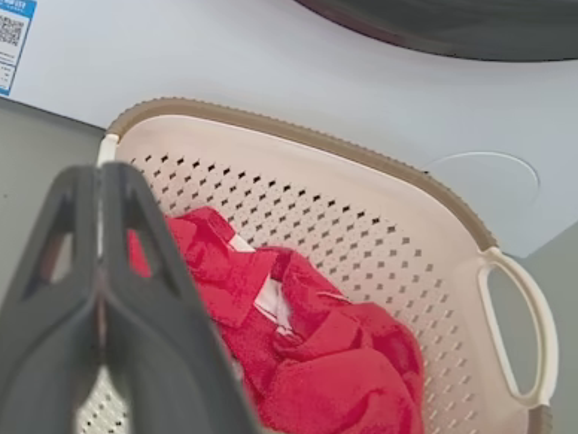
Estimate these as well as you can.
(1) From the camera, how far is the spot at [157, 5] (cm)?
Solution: 54.3 cm
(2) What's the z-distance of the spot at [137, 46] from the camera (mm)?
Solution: 571 mm
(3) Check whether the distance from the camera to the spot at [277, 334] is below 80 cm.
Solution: Yes
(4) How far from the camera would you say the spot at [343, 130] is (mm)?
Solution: 650 mm
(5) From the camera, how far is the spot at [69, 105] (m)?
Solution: 0.613 m
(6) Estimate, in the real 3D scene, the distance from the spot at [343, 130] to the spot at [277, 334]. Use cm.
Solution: 18.3 cm
